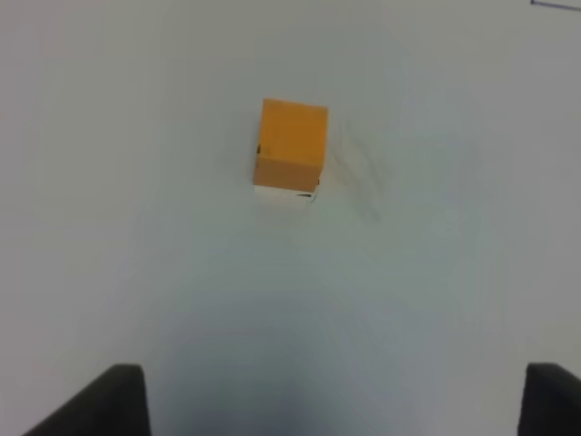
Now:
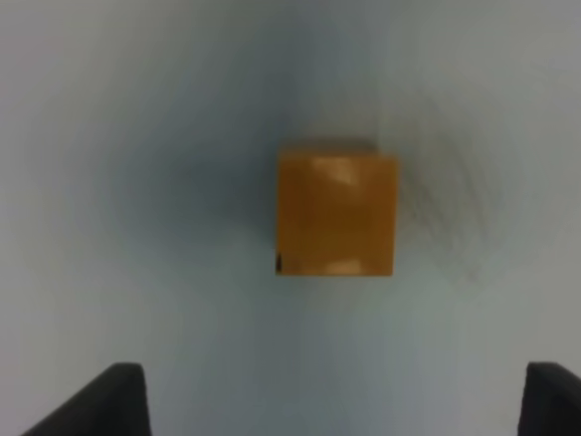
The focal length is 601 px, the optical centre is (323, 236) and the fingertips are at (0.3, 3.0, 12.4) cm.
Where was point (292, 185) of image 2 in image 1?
[269, 112]
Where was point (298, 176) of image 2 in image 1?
[274, 108]
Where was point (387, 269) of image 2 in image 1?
[320, 161]
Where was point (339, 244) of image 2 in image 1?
[294, 143]
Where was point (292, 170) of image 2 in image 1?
[271, 104]
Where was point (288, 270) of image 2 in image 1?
[264, 152]
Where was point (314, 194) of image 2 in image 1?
[281, 117]
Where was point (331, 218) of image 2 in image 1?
[291, 130]
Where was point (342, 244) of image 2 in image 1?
[296, 143]
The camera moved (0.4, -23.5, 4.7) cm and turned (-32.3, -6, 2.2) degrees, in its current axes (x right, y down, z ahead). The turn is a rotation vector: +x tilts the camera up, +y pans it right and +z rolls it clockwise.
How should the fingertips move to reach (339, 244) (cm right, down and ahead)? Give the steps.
Match in image 1: (294, 143)
Lens distortion: small
Without the rotation = (294, 143) rotated by (32.3, 6, -2.2) degrees = (347, -288)
Shift in y = -288 - 244 = -532 px
Pixels from centre = -288 - 236 = -524 px
Depth = (focal length × move down - pixels from centre × move ahead) / shift = (601 × (-23.5) - (-524) × 4.7) / (-532) = (-14123.5 - (-2462.8)) / (-532) = -11660.7 / (-532) = 21.9 cm
Right of the camera = (x - centre x) × depth / focal length = (339 - 323) × 21.9 / 601 = 0.6 cm
Down from the camera = (y - centre y) × depth / focal length = (244 - 236) × 21.9 / 601 = 0.3 cm
From the fingertips = (right, down, depth) - fingertips = (0.6, 0.3, 21.9) - (0.3, 3.0, 12.4) = (0.3, -2.7, 9.5) cm
Between the fingers? no
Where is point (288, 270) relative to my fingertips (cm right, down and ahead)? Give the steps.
Match in image 1: (264, 152)
Lens distortion: small
Without the rotation = (264, 152) rotated by (32.3, 6, -2.2) degrees = (309, -269)
Shift in y = -269 - 270 = -539 px
Pixels from centre = -269 - 236 = -505 px
Depth = (focal length × move down - pixels from centre × move ahead) / shift = (601 × (-23.5) - (-505) × 4.7) / (-539) = (-14123.5 - (-2373.5)) / (-539) = -11750 / (-539) = 21.8 cm
Right of the camera = (x - centre x) × depth / focal length = (288 - 323) × 21.8 / 601 = -1.3 cm
Down from the camera = (y - centre y) × depth / focal length = (270 - 236) × 21.8 / 601 = 1.2 cm
From the fingertips = (right, down, depth) - fingertips = (-1.3, 1.2, 21.8) - (0.3, 3.0, 12.4) = (-1.6, -1.8, 9.4) cm
Between the fingers? no
